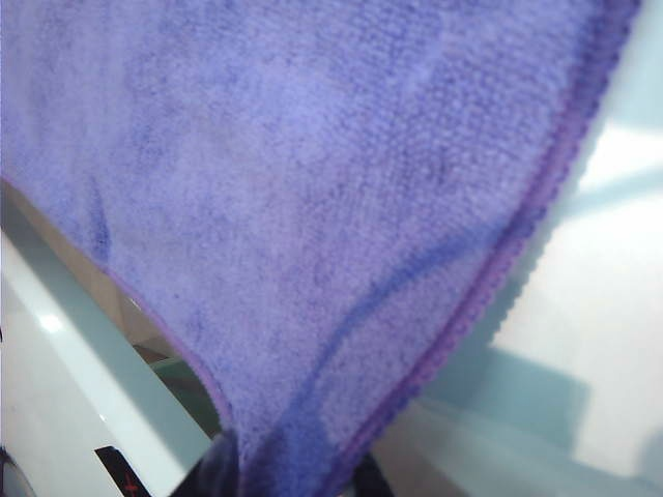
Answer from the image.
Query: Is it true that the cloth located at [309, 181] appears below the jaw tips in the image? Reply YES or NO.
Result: NO
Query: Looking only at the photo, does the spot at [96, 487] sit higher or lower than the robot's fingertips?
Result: lower
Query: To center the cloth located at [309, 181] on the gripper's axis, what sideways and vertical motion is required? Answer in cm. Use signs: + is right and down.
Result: [0.2, -4.0]
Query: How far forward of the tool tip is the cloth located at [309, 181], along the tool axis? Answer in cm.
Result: 3.3
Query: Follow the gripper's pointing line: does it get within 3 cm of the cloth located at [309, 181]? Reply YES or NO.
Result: NO
